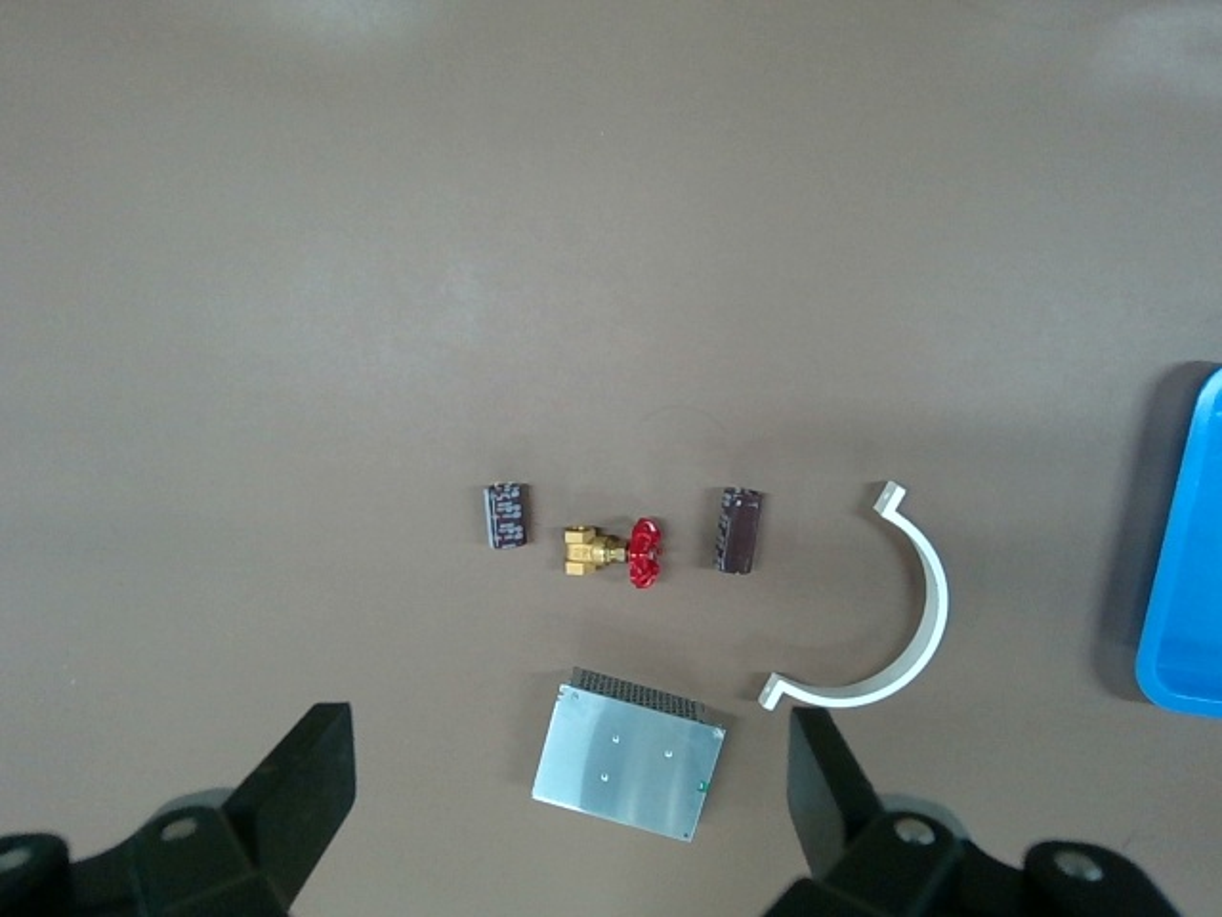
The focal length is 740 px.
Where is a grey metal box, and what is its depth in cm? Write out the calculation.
Position in the image: (631, 749)
Opposite edges: (549, 731), (711, 776)
Apparent span = sqrt((711 - 549)^2 + (776 - 731)^2) = 168 px
Actual span ≈ 12.8 cm
Distance from the camera = focal length * actual span / apparent span = 740 * 12.8 / 168 = 56.4 cm
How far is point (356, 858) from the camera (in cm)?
62.9
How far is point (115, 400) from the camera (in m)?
0.591
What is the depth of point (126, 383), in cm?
58.9
